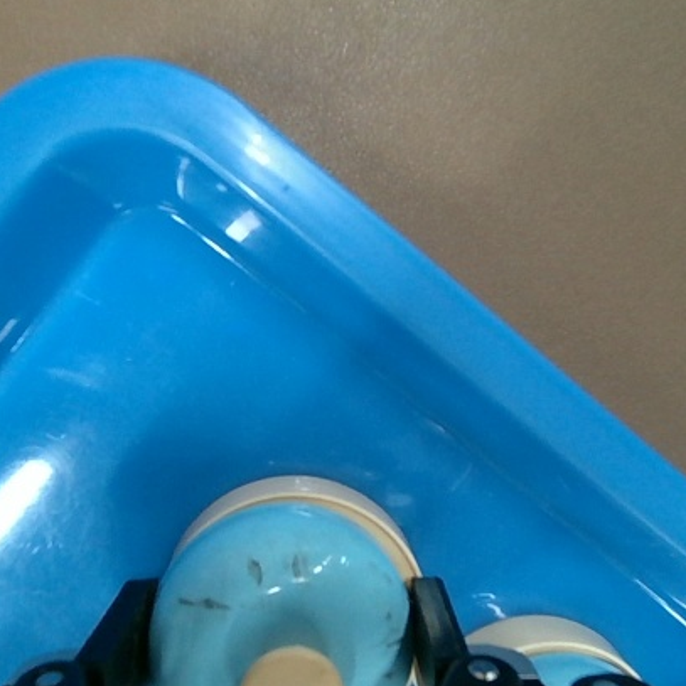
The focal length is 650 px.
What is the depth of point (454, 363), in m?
0.134
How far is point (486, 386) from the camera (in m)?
0.135
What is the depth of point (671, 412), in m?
0.172
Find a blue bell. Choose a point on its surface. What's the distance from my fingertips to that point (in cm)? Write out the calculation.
Where the fingertips would meet: pixel (282, 606), depth ≈ 16.4 cm
Blue bell: pixel (287, 632), depth ≈ 12.6 cm
Ahead = object depth - fingertip depth = 12.6 - 16.4 = -3.8 cm
Right of the fingertips ≈ 0.3 cm
Down from the fingertips ≈ -0.8 cm
Straight-line distance = √(ahead² + right² + down²) = √((-3.8)² + 0.3² + (-0.8)²) = 3.9 cm
